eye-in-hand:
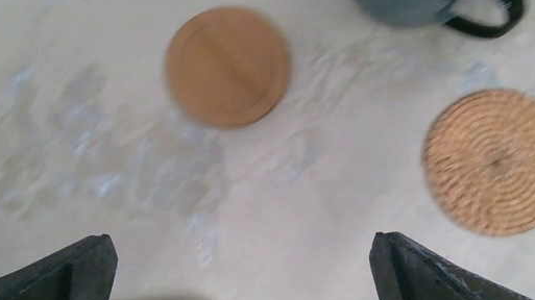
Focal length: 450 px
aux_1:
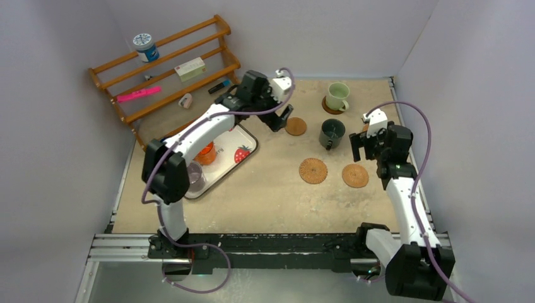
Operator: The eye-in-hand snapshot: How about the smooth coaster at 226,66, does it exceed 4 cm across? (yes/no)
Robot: Yes
